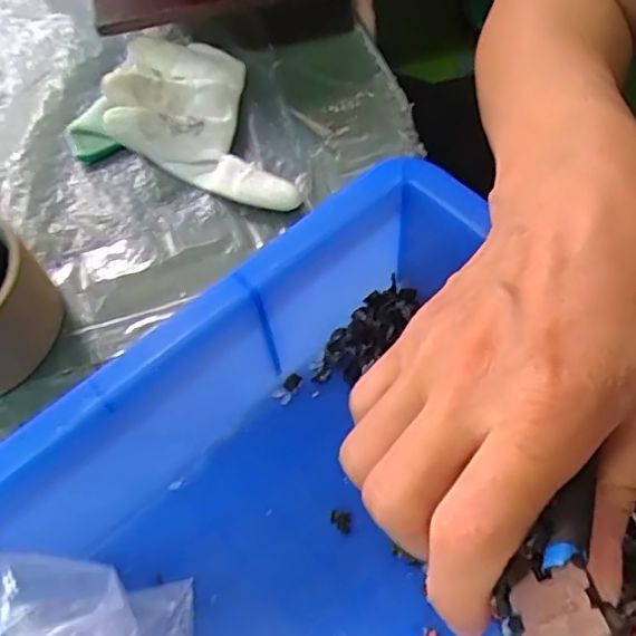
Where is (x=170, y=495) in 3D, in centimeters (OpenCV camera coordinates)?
(-6.0, 7.2, 26.5)

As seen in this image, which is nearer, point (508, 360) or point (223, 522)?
point (508, 360)

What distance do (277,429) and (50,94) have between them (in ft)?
0.903

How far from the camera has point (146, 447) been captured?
0.244 metres

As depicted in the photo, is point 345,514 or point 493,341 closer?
point 493,341

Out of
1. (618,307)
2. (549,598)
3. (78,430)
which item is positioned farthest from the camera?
(78,430)

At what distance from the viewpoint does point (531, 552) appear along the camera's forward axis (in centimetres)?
15.7

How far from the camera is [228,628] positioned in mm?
236

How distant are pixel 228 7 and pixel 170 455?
0.269 m

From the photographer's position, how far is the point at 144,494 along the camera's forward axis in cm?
26.2

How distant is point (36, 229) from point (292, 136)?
0.490 ft

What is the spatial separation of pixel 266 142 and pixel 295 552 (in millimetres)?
225

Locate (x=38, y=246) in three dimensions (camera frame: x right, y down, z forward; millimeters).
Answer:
(-148, -38, 345)

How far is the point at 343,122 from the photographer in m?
0.374

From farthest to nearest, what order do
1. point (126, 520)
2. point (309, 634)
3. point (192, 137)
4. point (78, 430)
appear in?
point (192, 137)
point (126, 520)
point (309, 634)
point (78, 430)

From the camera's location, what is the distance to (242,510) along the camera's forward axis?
0.847 feet

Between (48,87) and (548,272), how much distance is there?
0.359 metres

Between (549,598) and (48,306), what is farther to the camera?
(48,306)

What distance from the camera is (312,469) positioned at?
10.57 inches

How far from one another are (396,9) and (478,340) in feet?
1.070

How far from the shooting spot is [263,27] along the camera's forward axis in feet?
1.321

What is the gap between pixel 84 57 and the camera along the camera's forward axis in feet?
1.442

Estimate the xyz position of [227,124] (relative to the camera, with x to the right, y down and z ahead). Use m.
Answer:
(-0.052, -0.111, 0.372)
